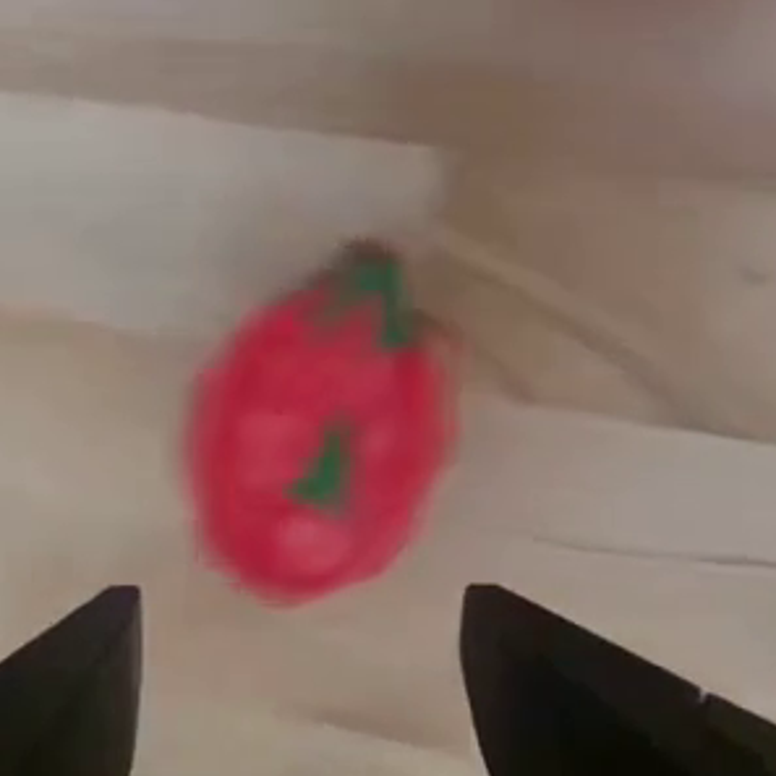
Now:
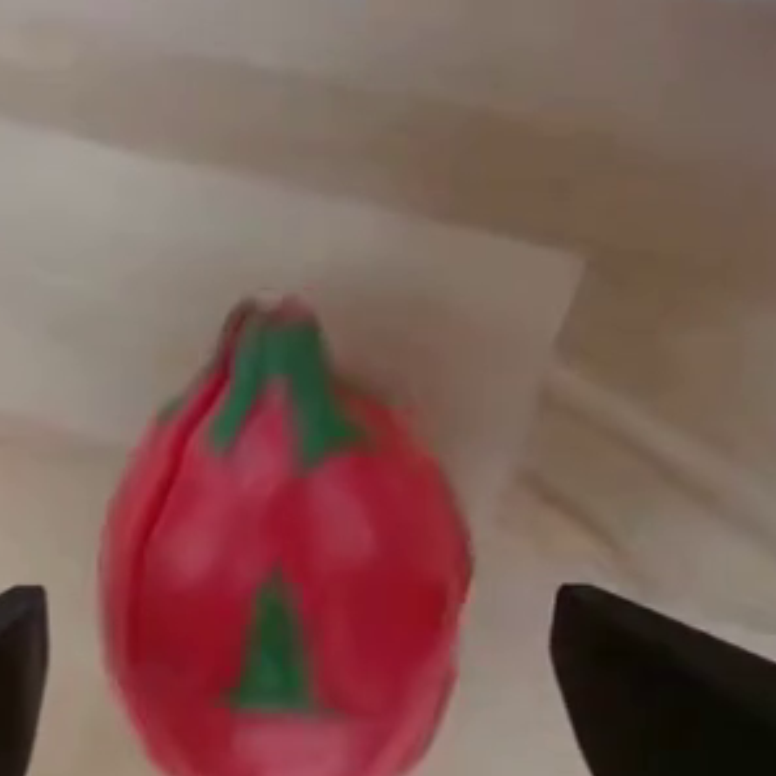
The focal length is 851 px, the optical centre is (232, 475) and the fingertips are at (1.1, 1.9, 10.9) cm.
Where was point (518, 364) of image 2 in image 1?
[412, 232]
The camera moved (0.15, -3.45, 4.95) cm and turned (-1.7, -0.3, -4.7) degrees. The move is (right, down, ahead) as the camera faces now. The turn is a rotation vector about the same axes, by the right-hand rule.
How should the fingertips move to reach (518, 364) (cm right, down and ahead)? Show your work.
Match in image 1: (412, 232)
Lens distortion: small
Corrected for the turn = (412, 232) rotated by (1.7, 0.3, 4.7) degrees = (439, 220)
Disparity in y = 220 - 364 = -144 px
Pixels from centre = 220 - 475 = -255 px
Depth = (focal length × move down - pixels from centre × move ahead) / disparity = (851 × (-3.45) - (-255) × 4.95) / (-144) = (-2935.95 - (-1262.25)) / (-144) = -1673.7 / (-144) = 11.6 cm
Right of the camera = (x - centre x) × depth / focal length = (518 - 232) × 11.6 / 851 = 3.9 cm
Down from the camera = (y - centre y) × depth / focal length = (364 - 475) × 11.6 / 851 = -1.5 cm
From the fingertips = (right, down, depth) - fingertips = (3.9, -1.5, 11.6) - (1.1, 1.9, 10.9) = (2.8, -3.4, 0.7) cm
Between the fingers? no
